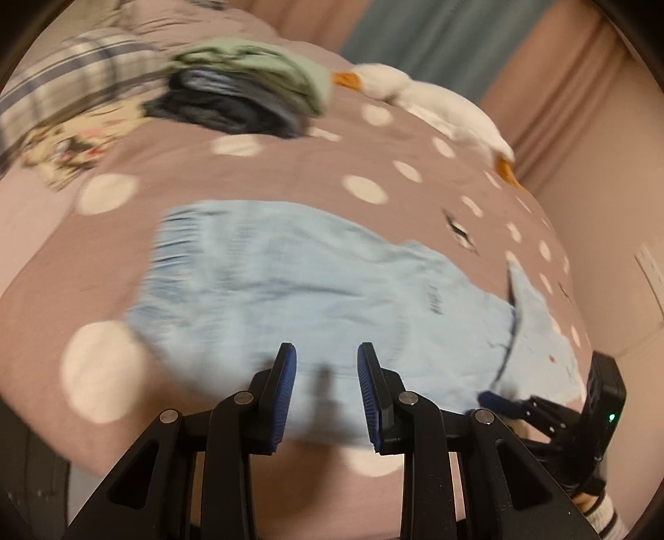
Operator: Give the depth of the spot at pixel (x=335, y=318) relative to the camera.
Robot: 19.4 cm
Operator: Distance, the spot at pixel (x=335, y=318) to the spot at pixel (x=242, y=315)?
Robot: 7.1 cm
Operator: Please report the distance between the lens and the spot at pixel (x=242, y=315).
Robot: 15.5 cm
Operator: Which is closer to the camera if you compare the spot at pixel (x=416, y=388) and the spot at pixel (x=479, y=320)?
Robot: The spot at pixel (x=416, y=388)
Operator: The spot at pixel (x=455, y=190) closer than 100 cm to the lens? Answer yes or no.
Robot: Yes
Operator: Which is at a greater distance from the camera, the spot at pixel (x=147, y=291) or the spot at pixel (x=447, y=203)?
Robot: The spot at pixel (x=447, y=203)
